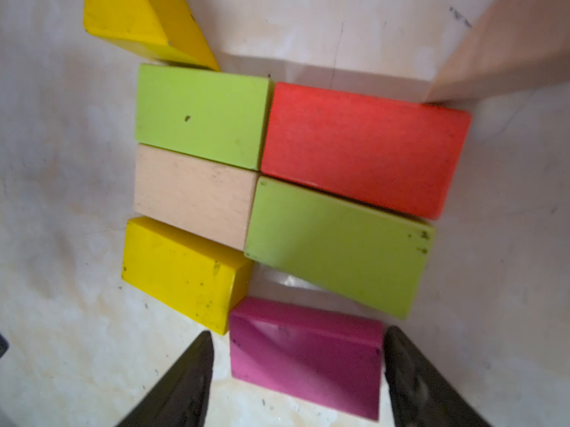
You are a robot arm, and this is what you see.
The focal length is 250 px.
### In the camera image, the yellow block at <180, 267> is absent from which side of the red rectangular block at <375, 150>: left or right?
A) left B) right
B

### If the red rectangular block at <375, 150> had been mistakenly moved to exactly where the yellow block at <180, 267> is, which way would it need to go back in the image, left or right?
A) left B) right
B

